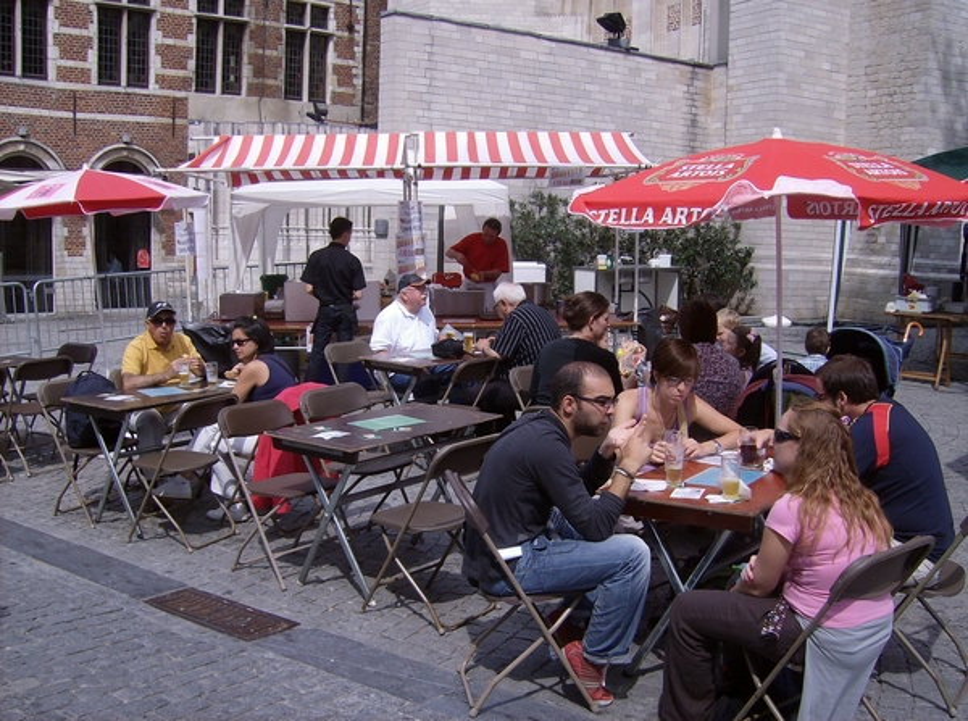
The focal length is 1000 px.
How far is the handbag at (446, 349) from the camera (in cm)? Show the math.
Opposite edges: (431, 349), (463, 349)
Real span ≈ 24.5 cm
Span in pixels = 463 - 431 = 32 px
Distance from the camera = focal length × real span / span in pixels = 1000 × 24.5 / 32 = 765.6 cm
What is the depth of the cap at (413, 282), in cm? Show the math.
Opposite edges: (397, 287), (426, 280)
Real span ≈ 23.8 cm
Span in pixels = √((426 - 397)² + (287 - 280)²) = 30 px
Distance from the camera = focal length × real span / span in pixels = 1000 × 23.8 / 30 = 793.3 cm
